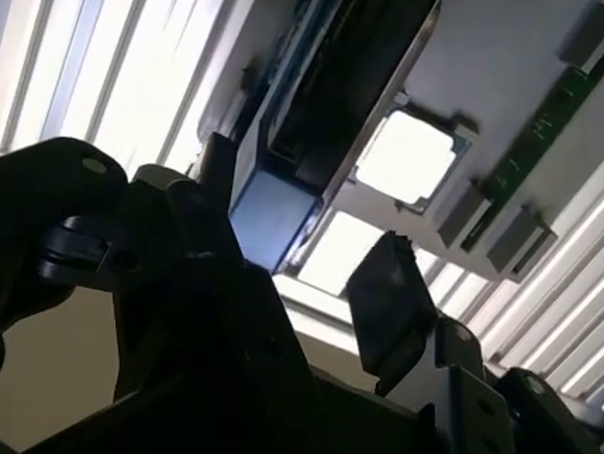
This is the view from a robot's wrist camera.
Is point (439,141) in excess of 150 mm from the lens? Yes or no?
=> Yes.
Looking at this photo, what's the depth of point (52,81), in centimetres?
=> Somewhere near 28.6 cm.
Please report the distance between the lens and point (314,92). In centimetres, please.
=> Around 13.8 cm.
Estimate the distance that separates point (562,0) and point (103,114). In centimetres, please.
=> They're about 23.6 cm apart.
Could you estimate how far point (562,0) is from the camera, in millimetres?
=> 266 mm, roughly.
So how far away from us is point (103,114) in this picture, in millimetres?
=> About 296 mm.
